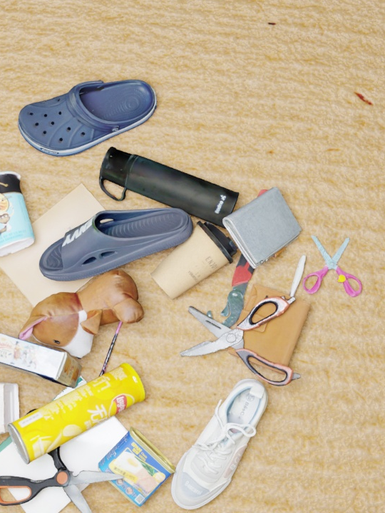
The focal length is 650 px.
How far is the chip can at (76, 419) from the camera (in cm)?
104.5
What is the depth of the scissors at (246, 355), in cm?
110.5
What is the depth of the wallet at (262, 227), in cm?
113.8
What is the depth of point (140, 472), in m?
1.042
